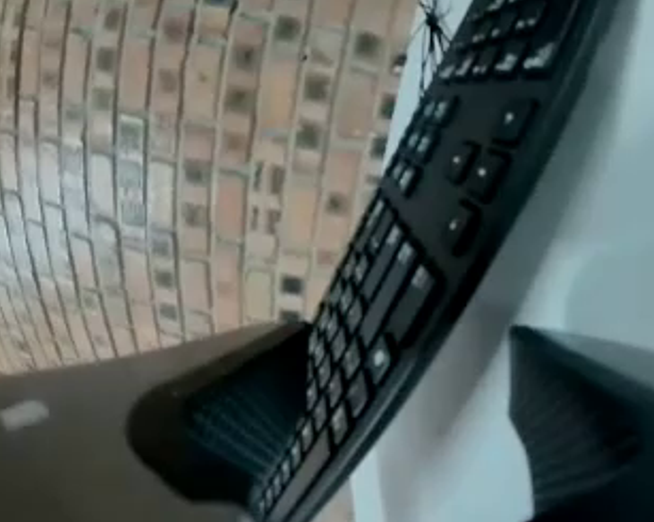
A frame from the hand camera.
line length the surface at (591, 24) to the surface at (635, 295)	8.2 cm
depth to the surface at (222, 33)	40.5 cm
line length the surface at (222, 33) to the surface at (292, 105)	15.6 cm
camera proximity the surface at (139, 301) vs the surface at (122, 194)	the surface at (122, 194)
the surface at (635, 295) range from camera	6.9 cm
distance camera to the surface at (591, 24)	5.3 cm
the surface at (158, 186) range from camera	53.0 cm
